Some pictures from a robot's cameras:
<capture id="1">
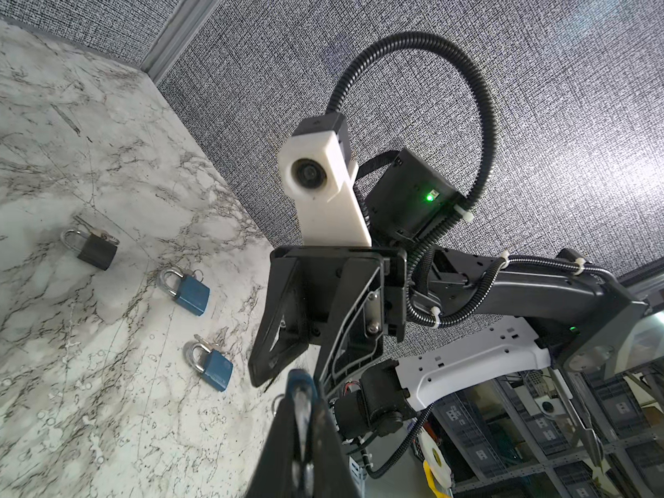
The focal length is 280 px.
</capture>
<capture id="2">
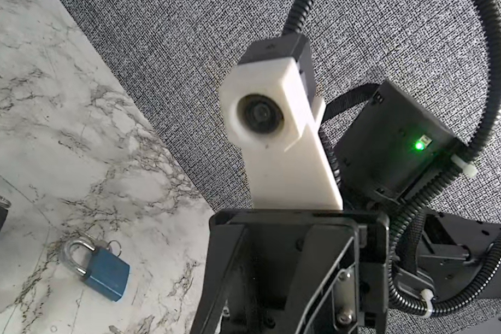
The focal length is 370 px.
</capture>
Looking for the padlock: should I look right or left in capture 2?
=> left
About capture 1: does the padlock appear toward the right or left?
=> left
